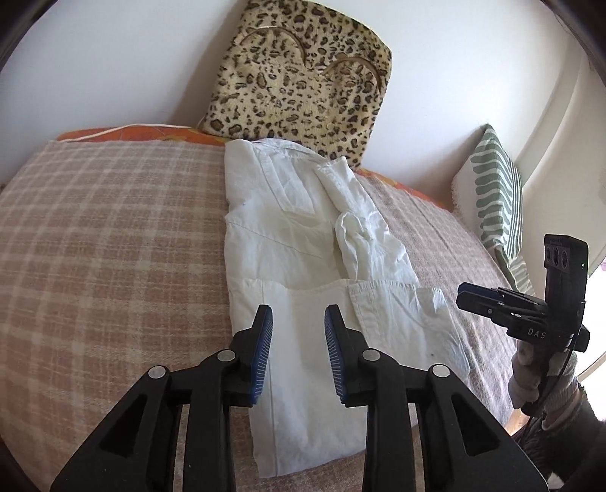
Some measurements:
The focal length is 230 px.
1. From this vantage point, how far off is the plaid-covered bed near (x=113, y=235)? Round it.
17 cm
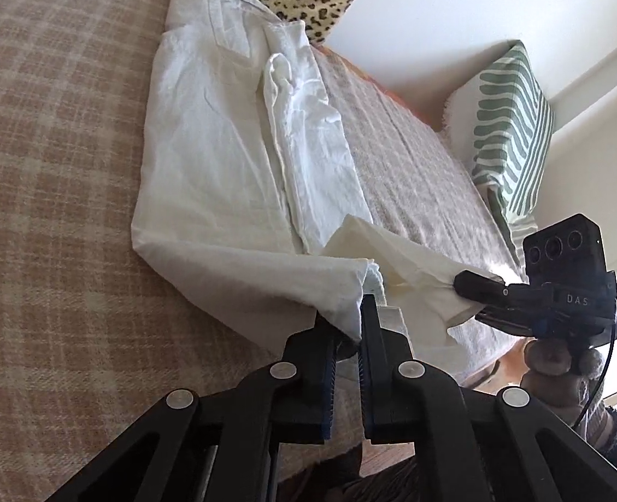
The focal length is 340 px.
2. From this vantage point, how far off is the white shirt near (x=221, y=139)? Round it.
23 cm
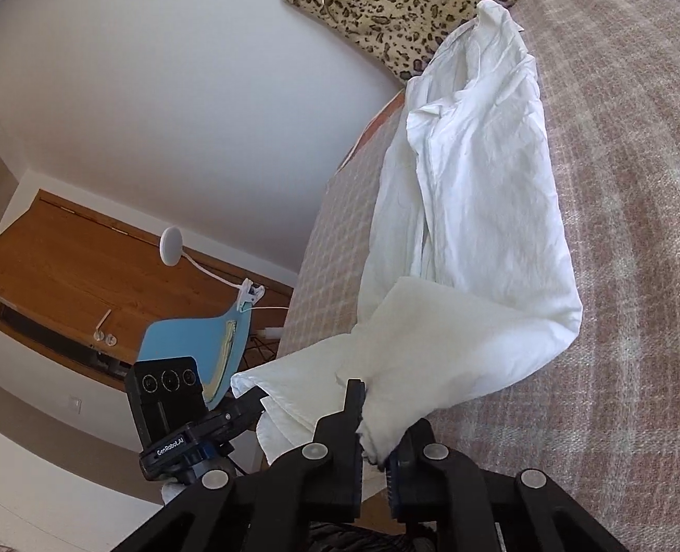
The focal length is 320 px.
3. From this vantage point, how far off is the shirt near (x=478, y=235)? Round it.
17 cm
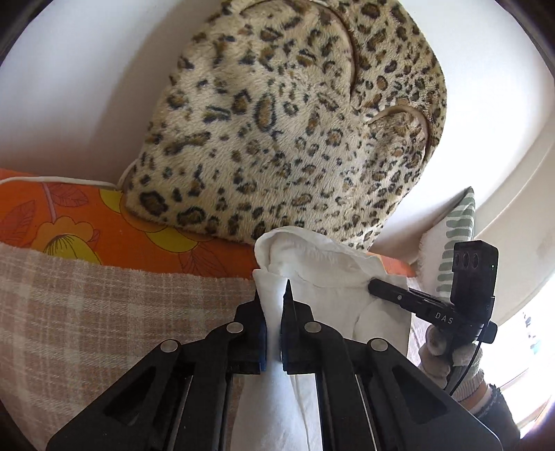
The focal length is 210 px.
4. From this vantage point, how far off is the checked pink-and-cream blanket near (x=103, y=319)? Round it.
10 cm
